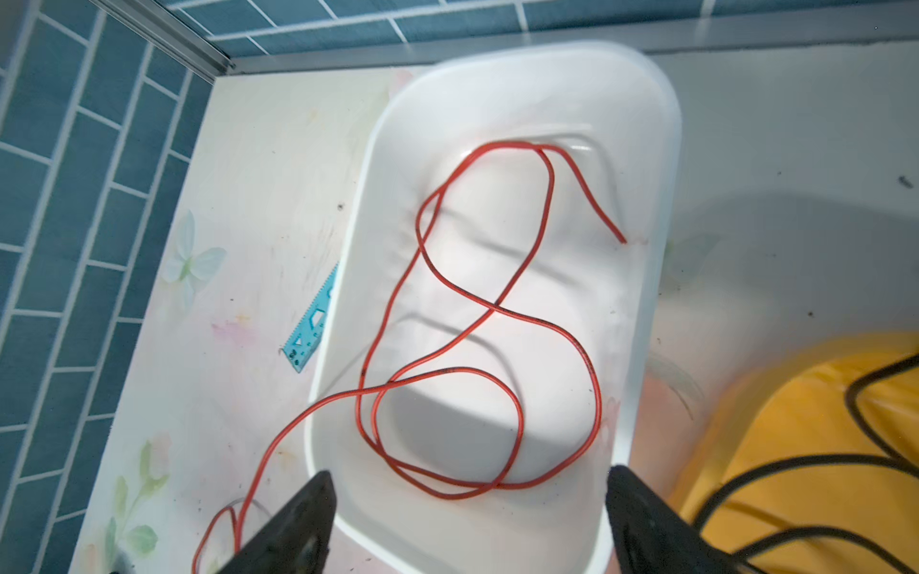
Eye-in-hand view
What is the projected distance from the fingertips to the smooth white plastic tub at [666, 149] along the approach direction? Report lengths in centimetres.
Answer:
Estimated 9 cm.
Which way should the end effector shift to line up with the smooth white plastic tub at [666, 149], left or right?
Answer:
Right.
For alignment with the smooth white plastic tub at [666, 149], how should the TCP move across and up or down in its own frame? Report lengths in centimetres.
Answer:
Shift 9 cm to the right and 8 cm up.
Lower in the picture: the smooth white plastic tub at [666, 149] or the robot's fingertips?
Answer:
The robot's fingertips are lower in the picture.
